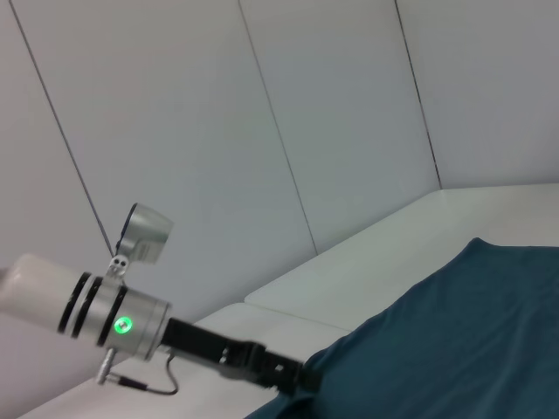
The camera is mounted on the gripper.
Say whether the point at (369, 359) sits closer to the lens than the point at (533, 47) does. yep
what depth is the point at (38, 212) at about 32.1 inches
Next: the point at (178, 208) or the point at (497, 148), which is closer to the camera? the point at (178, 208)
